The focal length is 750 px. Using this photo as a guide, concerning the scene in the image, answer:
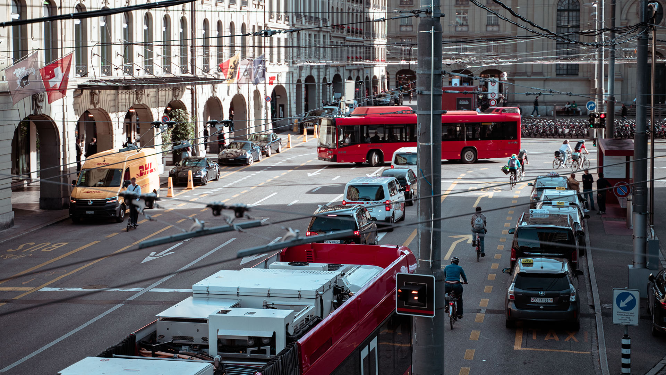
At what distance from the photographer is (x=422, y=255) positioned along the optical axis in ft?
33.3

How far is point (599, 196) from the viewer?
2867cm

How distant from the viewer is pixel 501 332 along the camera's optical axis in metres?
15.2

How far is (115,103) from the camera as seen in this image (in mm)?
37188

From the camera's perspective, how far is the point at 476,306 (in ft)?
55.7

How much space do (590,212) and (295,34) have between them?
41879mm

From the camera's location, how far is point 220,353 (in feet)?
25.2

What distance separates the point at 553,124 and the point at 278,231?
39606mm

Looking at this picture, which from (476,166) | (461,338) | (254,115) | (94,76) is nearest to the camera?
(461,338)

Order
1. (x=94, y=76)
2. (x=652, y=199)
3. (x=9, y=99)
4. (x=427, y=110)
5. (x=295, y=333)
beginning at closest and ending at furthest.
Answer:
1. (x=295, y=333)
2. (x=427, y=110)
3. (x=652, y=199)
4. (x=9, y=99)
5. (x=94, y=76)

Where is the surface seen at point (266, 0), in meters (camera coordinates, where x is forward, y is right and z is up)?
(59.12, -5.22, 14.77)

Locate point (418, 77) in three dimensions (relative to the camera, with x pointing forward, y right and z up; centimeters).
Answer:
(1001, 114, 146)

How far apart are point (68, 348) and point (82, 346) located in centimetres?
26

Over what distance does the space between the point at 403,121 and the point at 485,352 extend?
29163 mm

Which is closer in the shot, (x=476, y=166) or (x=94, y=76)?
(x=94, y=76)

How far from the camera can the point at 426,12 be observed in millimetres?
9789

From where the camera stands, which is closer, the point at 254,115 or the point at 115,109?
the point at 115,109

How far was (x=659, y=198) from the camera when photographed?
3269 cm

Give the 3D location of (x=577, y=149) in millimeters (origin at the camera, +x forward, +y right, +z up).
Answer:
(40625, 13275, 2042)

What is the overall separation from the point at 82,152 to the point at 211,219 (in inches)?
693

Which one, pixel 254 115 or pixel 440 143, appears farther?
pixel 254 115

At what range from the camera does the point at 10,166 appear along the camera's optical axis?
89.4 ft

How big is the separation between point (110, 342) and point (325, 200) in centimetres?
1761
